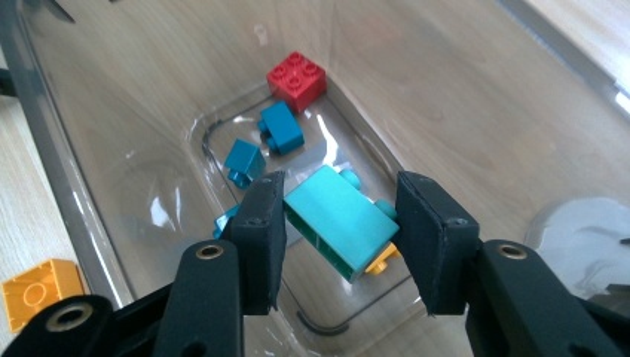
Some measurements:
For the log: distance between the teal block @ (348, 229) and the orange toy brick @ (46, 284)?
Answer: Approx. 20.7 cm.
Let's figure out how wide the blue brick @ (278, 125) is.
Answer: Approx. 2.1 cm.
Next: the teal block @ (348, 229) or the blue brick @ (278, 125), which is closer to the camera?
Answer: The teal block.
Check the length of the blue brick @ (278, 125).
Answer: Approx. 3.4 cm.
